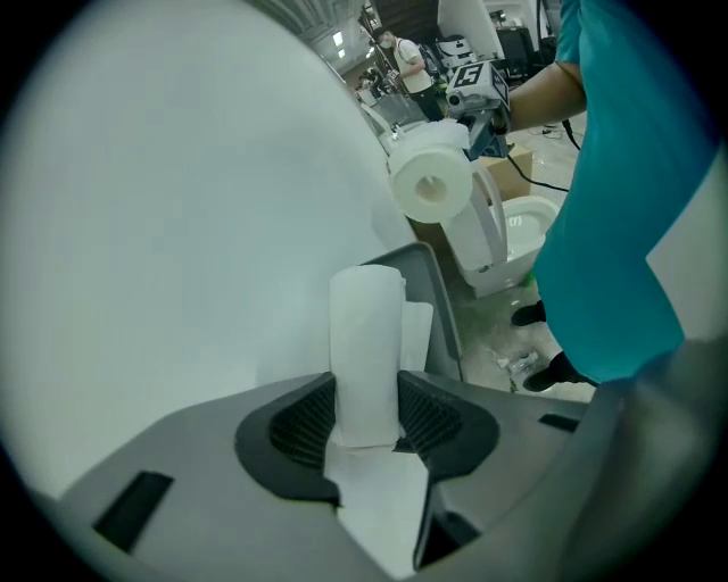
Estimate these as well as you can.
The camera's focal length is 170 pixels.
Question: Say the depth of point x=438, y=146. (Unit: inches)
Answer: Estimated at 6.2 inches.

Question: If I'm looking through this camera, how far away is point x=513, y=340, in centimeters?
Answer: The camera is 87.7 centimeters from point x=513, y=340.

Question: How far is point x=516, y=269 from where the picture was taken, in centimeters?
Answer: I'd estimate 76.8 centimeters.

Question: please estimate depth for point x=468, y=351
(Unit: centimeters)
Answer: The depth is 98.9 centimeters.

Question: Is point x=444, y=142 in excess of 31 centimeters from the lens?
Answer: Nope

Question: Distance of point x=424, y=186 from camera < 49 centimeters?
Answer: Yep

